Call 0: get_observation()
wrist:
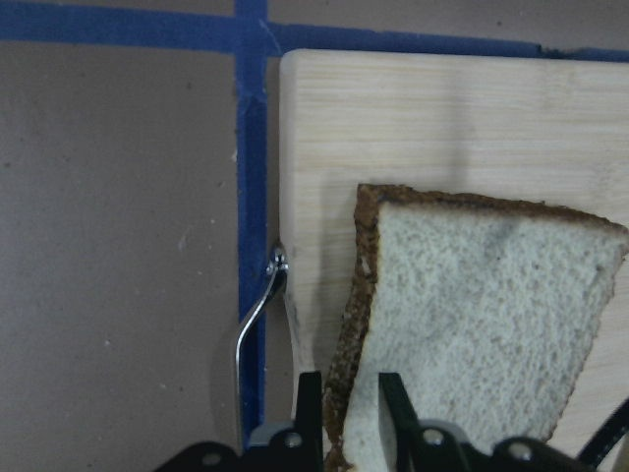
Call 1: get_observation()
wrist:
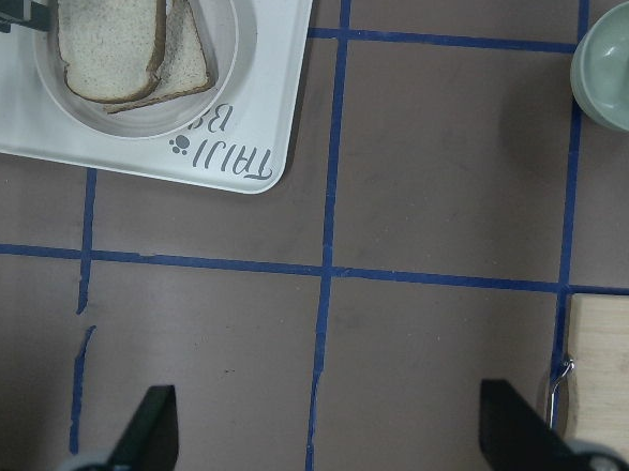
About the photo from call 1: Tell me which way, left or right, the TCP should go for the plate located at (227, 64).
Left
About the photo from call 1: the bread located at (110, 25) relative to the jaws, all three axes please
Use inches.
Left 7.0 inches / up 8.0 inches / forward 12.6 inches
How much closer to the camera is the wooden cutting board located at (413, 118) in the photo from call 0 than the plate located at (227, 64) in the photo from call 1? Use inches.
14.0 inches
